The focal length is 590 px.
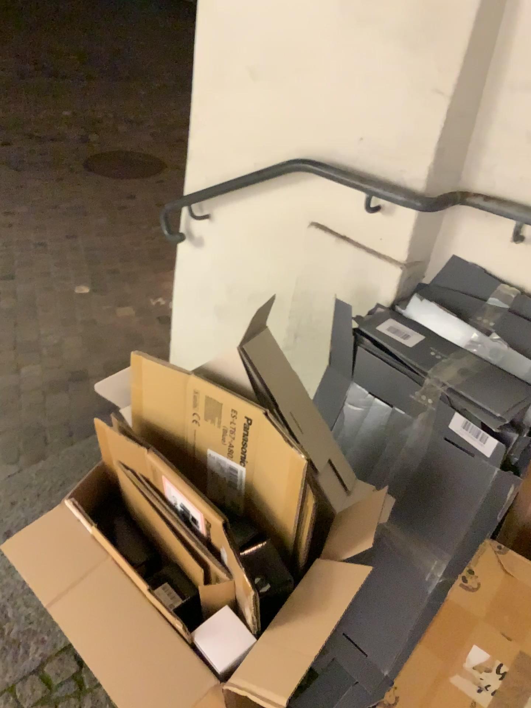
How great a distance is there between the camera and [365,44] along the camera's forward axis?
1.37 meters

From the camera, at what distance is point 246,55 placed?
1.66 m

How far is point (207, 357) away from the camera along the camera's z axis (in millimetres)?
2160

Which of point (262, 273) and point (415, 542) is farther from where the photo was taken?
point (262, 273)

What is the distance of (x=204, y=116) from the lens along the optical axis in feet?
6.04

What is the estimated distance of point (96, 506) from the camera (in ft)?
3.85

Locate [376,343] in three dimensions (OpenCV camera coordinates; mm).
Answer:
(252, -8, 1328)

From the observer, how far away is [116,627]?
2.88 feet

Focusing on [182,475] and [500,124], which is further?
[500,124]

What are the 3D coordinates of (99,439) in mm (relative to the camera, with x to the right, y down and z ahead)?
(-317, 179, 1132)

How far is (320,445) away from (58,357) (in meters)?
2.10

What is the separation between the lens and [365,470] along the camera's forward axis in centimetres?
135

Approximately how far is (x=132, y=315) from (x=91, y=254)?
2.63ft

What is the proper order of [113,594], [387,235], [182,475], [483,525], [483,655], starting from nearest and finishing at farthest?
[483,655] → [113,594] → [483,525] → [182,475] → [387,235]

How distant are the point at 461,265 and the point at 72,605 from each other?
3.75ft

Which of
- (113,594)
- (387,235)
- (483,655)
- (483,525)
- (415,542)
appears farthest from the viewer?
(387,235)

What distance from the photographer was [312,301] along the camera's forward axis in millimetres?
1692

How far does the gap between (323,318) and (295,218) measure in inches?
11.5

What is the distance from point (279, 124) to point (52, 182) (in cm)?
380

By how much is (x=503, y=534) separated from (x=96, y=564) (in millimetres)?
701

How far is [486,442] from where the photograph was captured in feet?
3.81

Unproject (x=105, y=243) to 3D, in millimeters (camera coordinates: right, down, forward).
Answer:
(-1085, -702, 4012)

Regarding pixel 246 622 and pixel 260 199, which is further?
pixel 260 199
